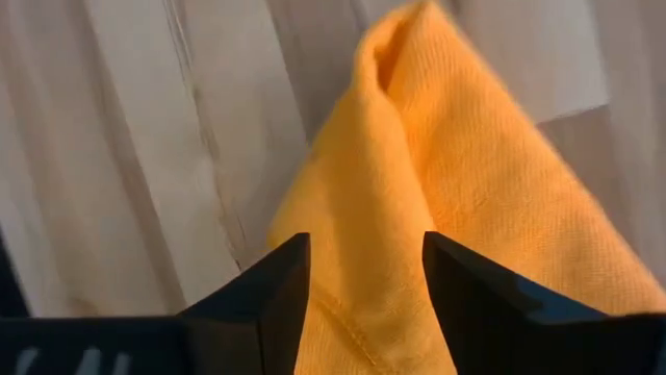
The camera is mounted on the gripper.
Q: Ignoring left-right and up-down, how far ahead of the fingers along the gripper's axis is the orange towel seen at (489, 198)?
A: 3.3 cm along the approach axis.
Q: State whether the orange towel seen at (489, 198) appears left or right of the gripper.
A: right
